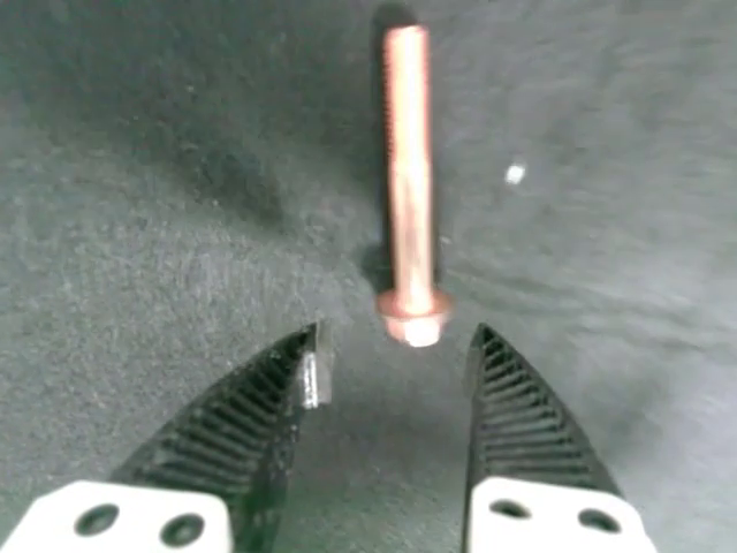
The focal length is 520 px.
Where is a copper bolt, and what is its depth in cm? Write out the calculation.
Position in the image: (405, 196)
Edge pixels: (393, 28), (416, 345)
Span in the image = √((416 - 393)² + (345 - 28)²) = 318 px
Real span ≈ 7.5 cm
Depth = focal length · real span / span in the image = 520 · 7.5 / 318 = 12.3 cm
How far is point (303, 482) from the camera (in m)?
0.17
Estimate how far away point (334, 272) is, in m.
0.14
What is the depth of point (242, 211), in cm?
13.0
